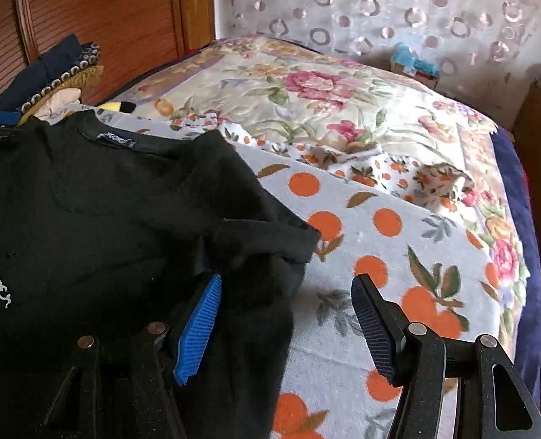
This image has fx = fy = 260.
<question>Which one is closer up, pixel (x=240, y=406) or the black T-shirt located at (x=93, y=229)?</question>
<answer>Pixel (x=240, y=406)</answer>
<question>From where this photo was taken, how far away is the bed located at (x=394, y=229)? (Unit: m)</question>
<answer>0.14 m</answer>
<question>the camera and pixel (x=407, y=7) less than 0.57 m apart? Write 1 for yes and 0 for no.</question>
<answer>0</answer>
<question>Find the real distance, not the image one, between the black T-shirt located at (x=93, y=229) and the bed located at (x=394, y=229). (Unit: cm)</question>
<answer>17 cm</answer>
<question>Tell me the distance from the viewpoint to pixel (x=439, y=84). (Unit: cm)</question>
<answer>126 cm</answer>
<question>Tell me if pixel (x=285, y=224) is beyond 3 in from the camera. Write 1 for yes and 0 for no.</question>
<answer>1</answer>
